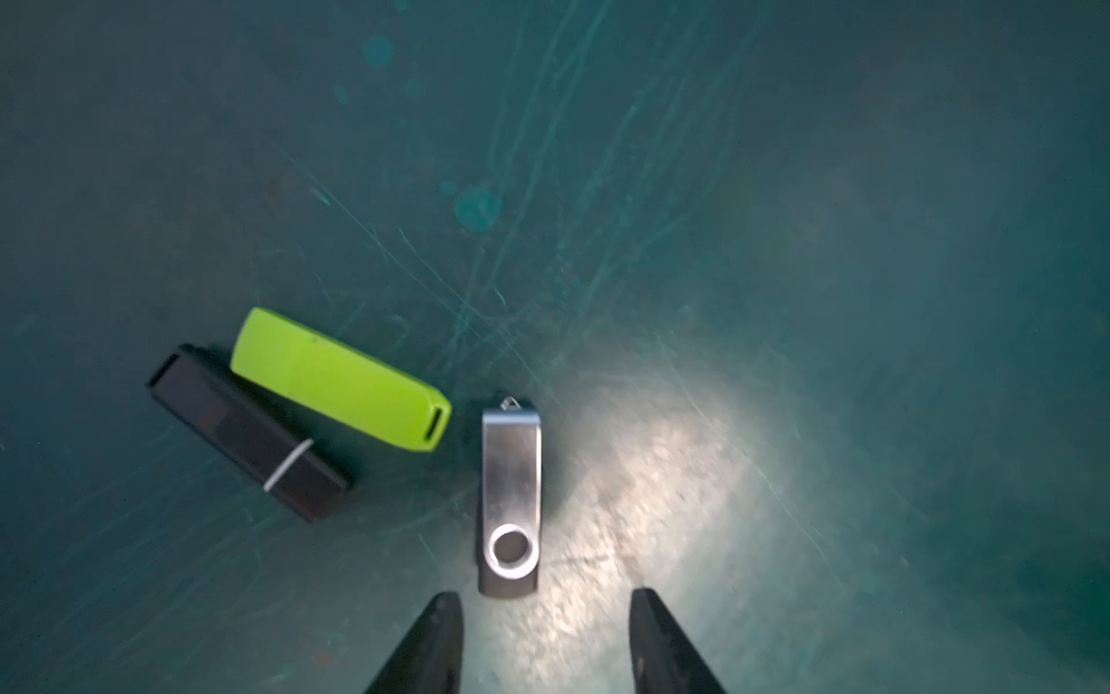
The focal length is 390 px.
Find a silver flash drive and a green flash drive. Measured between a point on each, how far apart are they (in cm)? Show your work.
Silver flash drive: at (511, 492), depth ≈ 11.6 cm
Green flash drive: at (340, 381), depth ≈ 10.7 cm
Offset across the image ≈ 5.6 cm
Depth offset = 11.6 - 10.7 = 0.9 cm
Distance = sqrt(offset across the image^2 + depth offset^2) = sqrt(5.6^2 + 0.9^2) = 5.7 cm
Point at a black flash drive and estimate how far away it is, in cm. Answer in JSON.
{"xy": [245, 432], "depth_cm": 10.6}
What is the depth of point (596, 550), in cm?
13.0
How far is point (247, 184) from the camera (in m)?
0.106
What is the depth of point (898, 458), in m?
0.140
